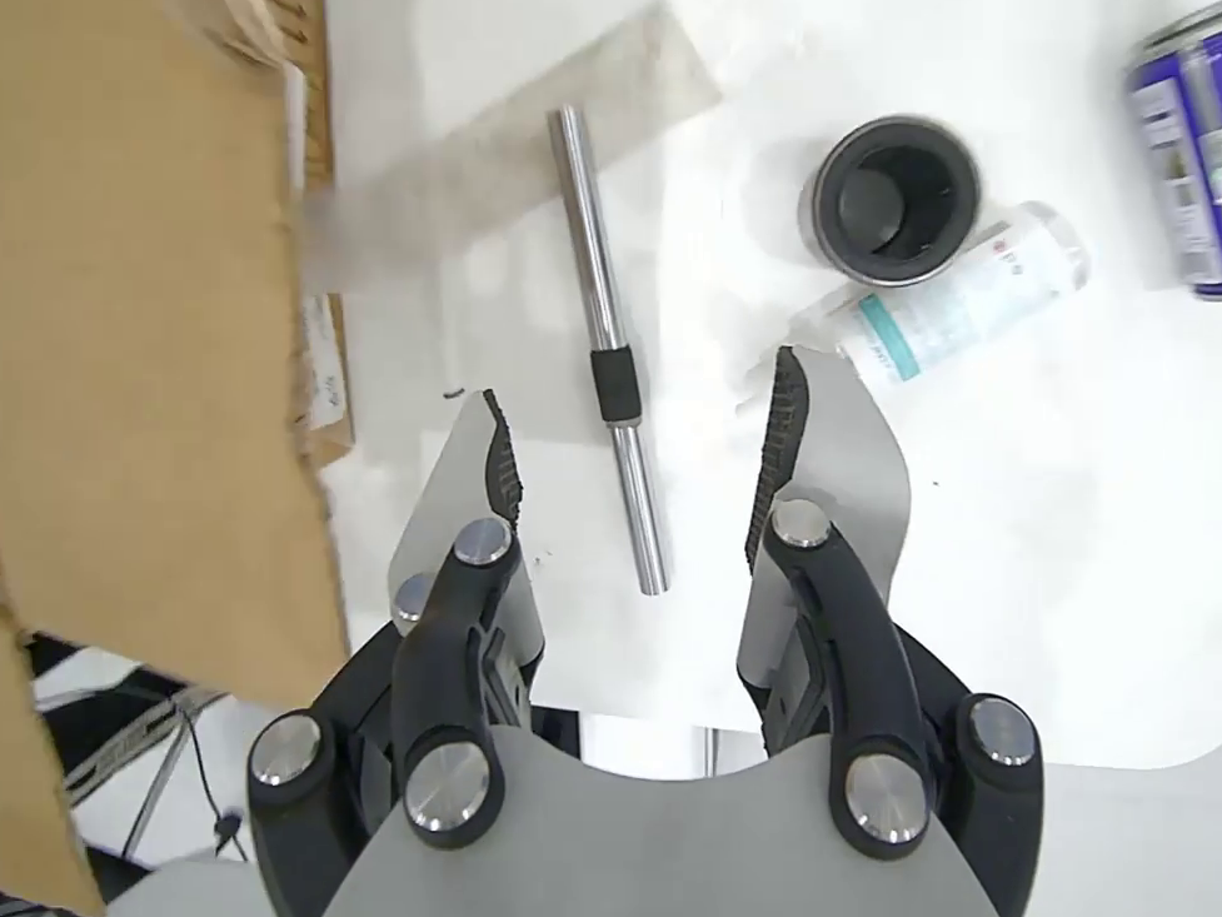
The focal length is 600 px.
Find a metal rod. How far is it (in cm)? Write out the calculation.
Pixel: (603, 317)
Edge pixels: (568, 108), (653, 595)
Apparent size = sqrt((653 - 568)^2 + (595 - 108)^2) = 494 px
Real size ≈ 23.5 cm
Distance = focal length * real size / apparent size = 600 * 23.5 / 494 = 28.5 cm
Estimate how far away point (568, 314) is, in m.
0.290
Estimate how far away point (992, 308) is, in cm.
22.9
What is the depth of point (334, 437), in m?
0.306
